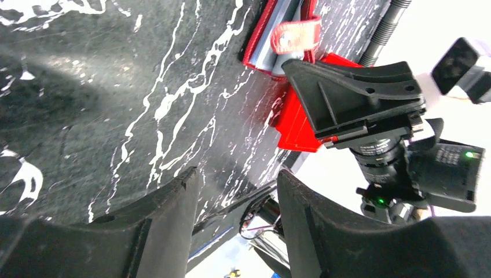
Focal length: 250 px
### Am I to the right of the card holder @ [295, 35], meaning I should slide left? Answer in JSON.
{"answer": false}

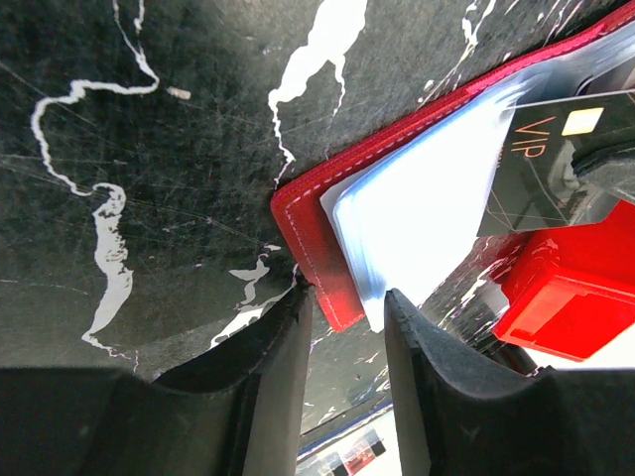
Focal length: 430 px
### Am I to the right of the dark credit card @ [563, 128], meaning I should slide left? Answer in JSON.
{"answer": false}

